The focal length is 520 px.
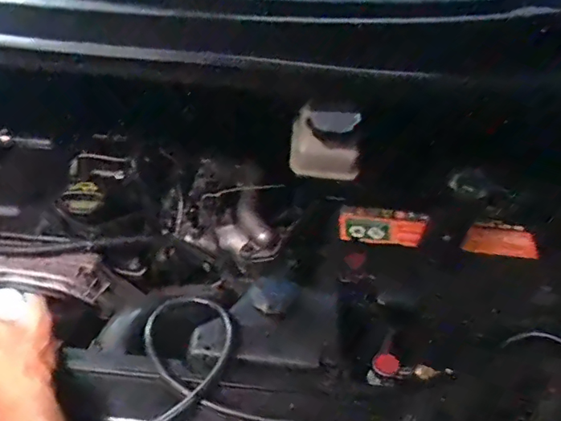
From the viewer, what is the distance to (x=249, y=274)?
752 millimetres

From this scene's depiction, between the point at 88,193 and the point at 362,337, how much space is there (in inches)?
15.87

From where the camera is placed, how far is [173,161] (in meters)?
0.78

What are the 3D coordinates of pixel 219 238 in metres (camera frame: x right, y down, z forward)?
(-0.093, 0.042, 0.783)

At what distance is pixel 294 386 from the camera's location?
54.7cm

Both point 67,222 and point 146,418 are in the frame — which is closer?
point 146,418

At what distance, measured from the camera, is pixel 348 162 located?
0.64m

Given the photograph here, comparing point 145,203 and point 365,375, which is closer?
point 365,375

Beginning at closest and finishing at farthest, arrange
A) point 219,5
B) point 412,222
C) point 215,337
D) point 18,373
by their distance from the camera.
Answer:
point 18,373
point 215,337
point 219,5
point 412,222

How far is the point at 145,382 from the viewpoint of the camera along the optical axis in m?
0.52

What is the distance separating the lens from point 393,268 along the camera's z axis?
2.378 ft

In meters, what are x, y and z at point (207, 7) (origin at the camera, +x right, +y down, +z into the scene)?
(-0.088, -0.246, 0.627)

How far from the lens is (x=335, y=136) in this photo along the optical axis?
2.063ft

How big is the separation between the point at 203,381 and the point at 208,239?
11.09 inches

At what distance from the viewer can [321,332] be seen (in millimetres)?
601

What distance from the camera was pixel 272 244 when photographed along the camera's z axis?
0.75 m

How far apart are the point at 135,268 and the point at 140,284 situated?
26 millimetres

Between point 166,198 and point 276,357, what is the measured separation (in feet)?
1.08

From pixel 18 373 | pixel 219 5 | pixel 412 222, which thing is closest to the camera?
pixel 18 373

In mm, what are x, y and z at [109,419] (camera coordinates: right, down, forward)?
(-168, 206, 510)

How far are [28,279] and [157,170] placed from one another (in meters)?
0.24

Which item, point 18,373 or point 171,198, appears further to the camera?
point 171,198

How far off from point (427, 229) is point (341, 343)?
0.833ft
